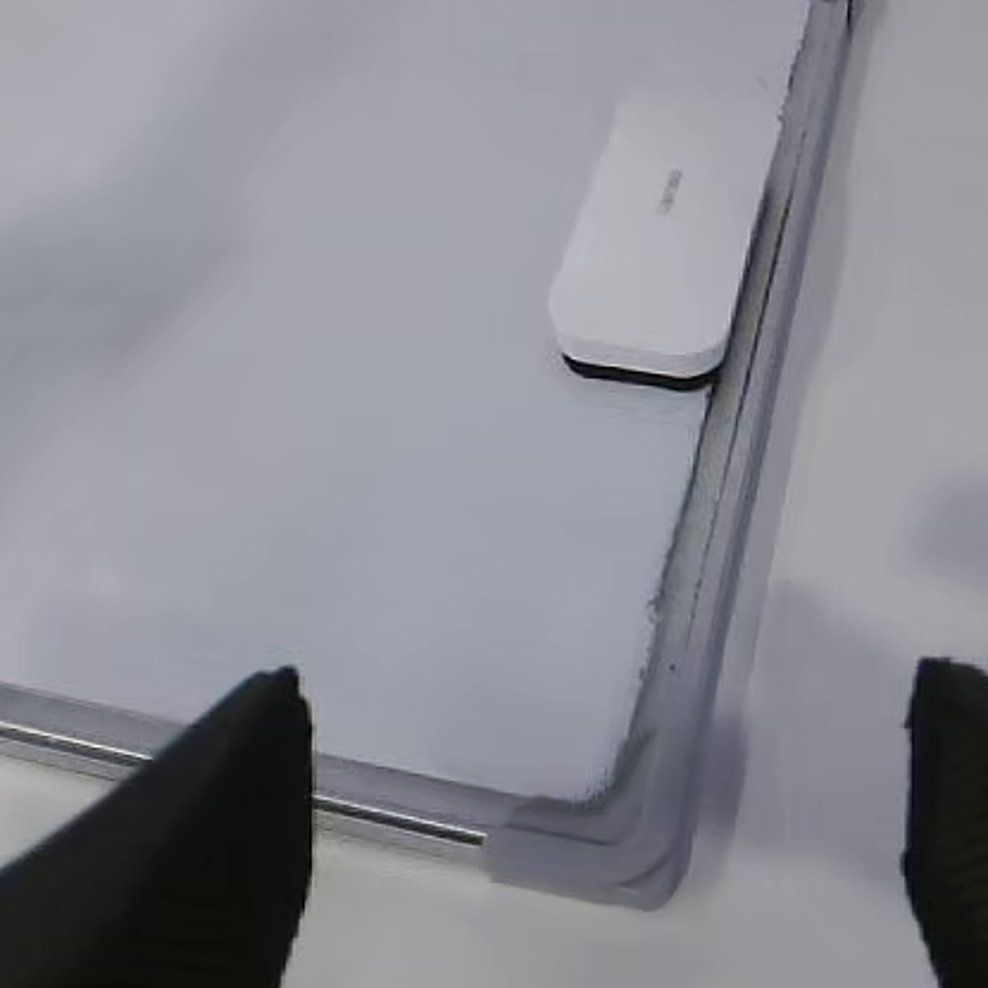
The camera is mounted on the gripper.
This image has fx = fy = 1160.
what depth is the blackboard at
A rough figure will do. Say it as you would aloud.
=> three hundred sixty-nine millimetres
Tell me the width of the eraser in the real world. A rough figure will do. Say it as you would aloud.
=> sixty-one millimetres
How far from the camera would you say the eraser is? A rough figure will do. Say it as you would aloud.
=> four hundred one millimetres
